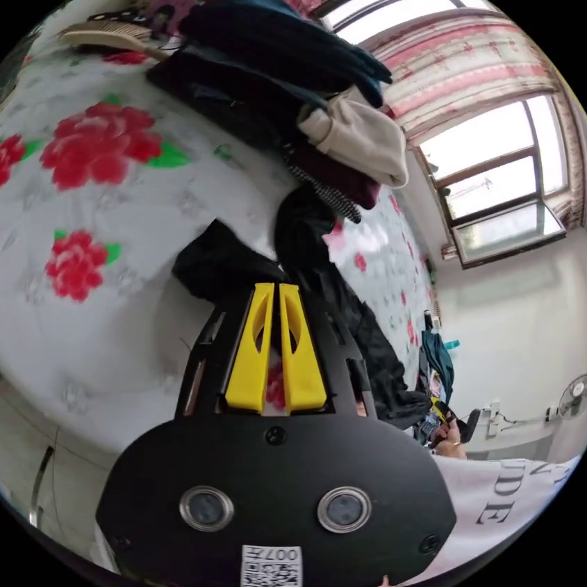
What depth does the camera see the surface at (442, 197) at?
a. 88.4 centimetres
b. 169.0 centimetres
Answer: b.
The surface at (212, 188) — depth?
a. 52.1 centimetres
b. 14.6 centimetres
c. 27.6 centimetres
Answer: c.
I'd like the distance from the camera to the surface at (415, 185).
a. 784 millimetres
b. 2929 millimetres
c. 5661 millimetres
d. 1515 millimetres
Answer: d.
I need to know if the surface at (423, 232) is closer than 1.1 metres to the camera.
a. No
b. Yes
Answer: a.
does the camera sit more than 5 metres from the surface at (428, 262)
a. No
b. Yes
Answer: a.
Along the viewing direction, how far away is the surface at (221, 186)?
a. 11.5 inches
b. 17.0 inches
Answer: a.
